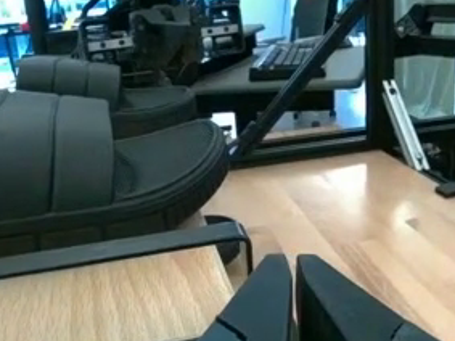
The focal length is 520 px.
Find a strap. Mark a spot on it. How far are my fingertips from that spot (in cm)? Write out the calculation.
Where the fingertips would meet: pixel (290, 271), depth: about 11.0 cm
Strap: pixel (65, 76), depth: about 38.9 cm
Ahead = object depth - fingertip depth = 38.9 - 11.0 = 27.9 cm
Right of the fingertips: about -14.3 cm
Down from the fingertips: about -9.7 cm
Straight-line distance = sqrt(ahead^2 + right^2 + down^2) = sqrt(27.9^2 + (-14.3)^2 + (-9.7)^2) = 32.8 cm
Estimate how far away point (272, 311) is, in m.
0.077
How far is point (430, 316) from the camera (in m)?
0.398
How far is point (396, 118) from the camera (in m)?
0.740
